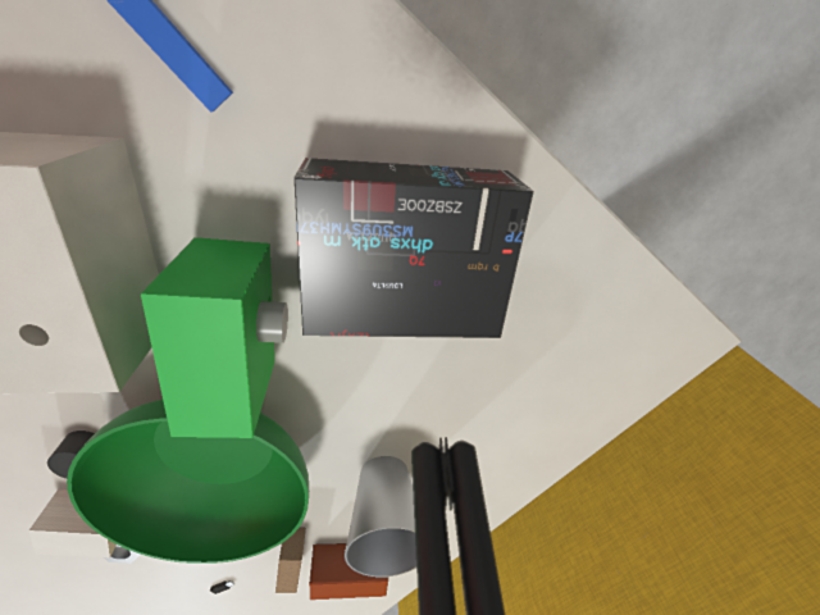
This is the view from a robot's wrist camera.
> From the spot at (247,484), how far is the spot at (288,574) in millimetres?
108 millimetres
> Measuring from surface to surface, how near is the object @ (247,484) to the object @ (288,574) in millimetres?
49 millimetres
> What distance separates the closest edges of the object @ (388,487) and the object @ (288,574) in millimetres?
81 millimetres
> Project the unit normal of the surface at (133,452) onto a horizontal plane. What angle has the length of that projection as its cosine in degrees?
52 deg
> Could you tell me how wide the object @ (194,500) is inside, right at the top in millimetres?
159 millimetres
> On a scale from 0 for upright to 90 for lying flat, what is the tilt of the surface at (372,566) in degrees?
9 deg
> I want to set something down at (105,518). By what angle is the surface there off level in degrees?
83 deg
